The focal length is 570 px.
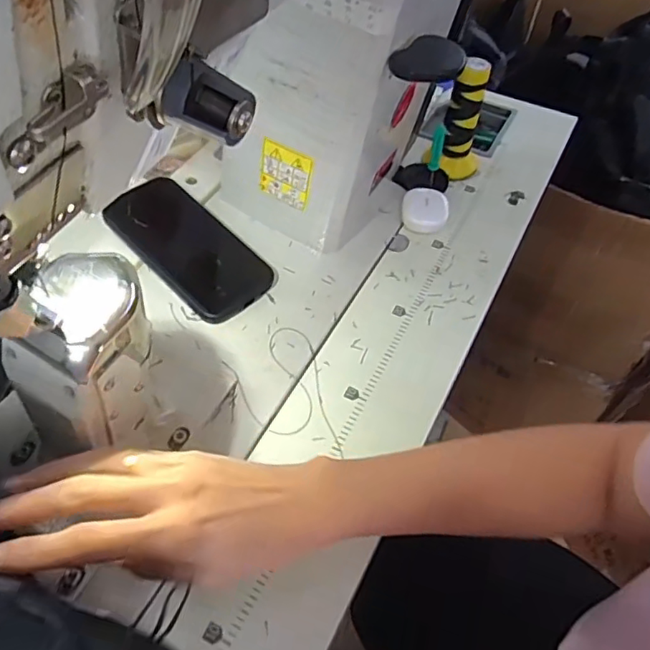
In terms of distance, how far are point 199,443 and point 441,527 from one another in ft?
0.595

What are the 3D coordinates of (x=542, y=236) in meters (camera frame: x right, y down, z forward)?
(0.298, -0.123, 0.796)

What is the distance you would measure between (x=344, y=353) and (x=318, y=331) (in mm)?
31

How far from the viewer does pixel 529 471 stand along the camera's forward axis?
0.377 m

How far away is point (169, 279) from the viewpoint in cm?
49.5

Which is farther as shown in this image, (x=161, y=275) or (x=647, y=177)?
(x=647, y=177)

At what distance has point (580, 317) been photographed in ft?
2.881

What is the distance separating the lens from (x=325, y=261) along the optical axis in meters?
0.556

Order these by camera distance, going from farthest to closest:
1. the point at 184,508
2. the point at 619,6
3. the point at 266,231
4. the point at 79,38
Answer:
the point at 619,6, the point at 266,231, the point at 184,508, the point at 79,38

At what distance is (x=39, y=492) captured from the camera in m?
0.277

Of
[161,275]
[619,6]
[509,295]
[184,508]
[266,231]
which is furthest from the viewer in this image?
[619,6]

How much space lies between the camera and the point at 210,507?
0.299 metres

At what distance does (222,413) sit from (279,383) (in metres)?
0.054

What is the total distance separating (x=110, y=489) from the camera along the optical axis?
11.17 inches

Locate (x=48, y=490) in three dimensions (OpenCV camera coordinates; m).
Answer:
(-0.138, 0.082, 0.280)

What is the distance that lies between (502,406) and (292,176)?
2.401 feet

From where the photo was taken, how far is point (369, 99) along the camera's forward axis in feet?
1.385

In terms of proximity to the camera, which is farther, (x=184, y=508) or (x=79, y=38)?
(x=184, y=508)

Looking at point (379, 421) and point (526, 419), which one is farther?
point (526, 419)

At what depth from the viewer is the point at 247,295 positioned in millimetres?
511

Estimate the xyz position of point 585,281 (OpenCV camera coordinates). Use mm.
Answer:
(370, -63, 828)

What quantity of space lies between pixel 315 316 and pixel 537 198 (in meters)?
0.297

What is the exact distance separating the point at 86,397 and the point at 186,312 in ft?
0.698
